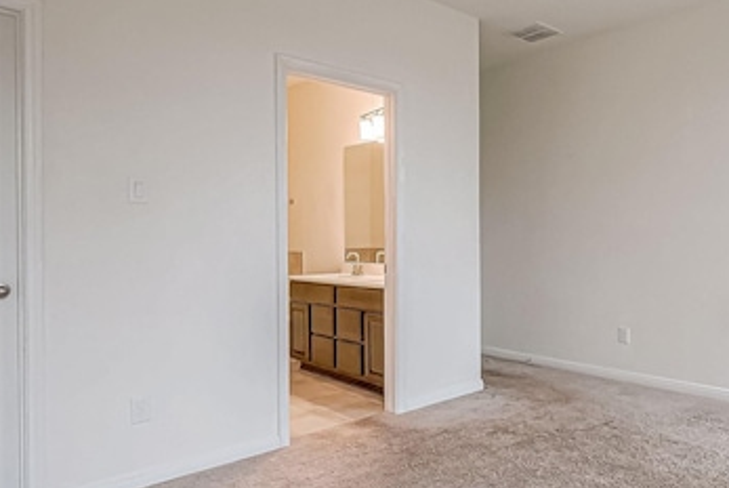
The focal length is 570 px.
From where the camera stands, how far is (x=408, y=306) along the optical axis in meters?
3.75

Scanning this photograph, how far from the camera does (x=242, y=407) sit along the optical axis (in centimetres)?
312

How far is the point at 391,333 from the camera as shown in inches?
147

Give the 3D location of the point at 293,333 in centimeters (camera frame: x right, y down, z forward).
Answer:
(-57, 78, 523)

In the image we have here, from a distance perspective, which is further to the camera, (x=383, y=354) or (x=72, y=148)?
(x=383, y=354)

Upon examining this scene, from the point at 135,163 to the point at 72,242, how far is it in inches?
16.9

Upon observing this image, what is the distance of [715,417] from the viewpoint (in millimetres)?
3226

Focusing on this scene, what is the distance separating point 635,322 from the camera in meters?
4.11

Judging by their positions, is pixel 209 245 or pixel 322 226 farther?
pixel 322 226

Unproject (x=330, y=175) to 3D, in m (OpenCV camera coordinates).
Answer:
(-0.28, -0.67, 5.73)

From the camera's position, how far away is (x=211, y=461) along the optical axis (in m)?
3.00

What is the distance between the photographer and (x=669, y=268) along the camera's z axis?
12.7 feet

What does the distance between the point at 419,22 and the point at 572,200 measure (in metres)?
1.94

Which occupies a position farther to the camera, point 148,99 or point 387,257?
point 387,257

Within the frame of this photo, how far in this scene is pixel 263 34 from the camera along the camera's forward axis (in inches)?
124

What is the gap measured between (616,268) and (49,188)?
3662 mm

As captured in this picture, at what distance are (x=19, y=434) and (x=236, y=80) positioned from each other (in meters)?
1.82

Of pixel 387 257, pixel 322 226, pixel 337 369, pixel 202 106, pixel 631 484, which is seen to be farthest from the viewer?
pixel 322 226

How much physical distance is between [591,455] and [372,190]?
302cm

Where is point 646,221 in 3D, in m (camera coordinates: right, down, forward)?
(2.14, -0.17, 4.02)

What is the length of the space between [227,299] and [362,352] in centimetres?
145

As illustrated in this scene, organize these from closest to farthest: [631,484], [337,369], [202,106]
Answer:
[631,484] < [202,106] < [337,369]

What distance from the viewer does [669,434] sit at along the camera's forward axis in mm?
3012
